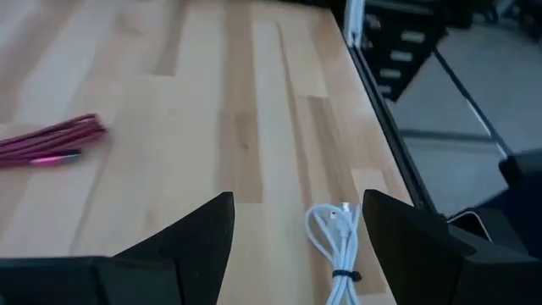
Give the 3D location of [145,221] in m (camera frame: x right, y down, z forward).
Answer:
(-0.094, 0.048, 0.199)

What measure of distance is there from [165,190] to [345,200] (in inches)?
5.95

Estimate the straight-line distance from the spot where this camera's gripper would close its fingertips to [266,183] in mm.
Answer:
128

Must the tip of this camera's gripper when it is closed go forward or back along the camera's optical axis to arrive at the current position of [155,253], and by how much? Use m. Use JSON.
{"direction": "back", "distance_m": 0.050}

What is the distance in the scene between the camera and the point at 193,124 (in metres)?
0.26

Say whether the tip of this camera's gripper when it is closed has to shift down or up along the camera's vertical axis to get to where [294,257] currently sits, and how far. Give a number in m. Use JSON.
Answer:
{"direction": "down", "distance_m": 0.056}

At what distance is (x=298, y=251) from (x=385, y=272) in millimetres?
121

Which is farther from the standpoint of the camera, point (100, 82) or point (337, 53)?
point (337, 53)

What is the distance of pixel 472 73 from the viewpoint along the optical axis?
2.03m

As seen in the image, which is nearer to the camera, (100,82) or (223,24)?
(100,82)

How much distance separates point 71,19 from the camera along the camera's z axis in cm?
32.6

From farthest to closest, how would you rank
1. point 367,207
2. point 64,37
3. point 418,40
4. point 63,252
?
1. point 418,40
2. point 64,37
3. point 63,252
4. point 367,207

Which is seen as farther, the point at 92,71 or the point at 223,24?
the point at 223,24

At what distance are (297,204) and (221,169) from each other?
0.235 ft

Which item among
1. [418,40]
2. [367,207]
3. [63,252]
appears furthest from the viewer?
[418,40]

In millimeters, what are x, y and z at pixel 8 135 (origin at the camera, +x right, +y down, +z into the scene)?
(-217, -16, 222)

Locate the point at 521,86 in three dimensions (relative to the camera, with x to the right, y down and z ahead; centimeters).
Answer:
(185.8, -51.3, 203.7)

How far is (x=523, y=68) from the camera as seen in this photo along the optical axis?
2.23 meters

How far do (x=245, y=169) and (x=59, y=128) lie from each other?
6.01 inches

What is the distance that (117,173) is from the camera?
218 mm

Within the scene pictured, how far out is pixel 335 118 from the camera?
11.90 inches

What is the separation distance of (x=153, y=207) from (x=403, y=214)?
7.13 inches

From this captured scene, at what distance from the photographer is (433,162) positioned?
139.8 cm

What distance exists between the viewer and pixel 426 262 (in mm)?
69

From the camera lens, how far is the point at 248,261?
0.20 meters

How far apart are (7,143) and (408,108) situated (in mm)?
1764

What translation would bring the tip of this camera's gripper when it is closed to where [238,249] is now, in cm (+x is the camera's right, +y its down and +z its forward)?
(-3.6, 4.9, 8.9)
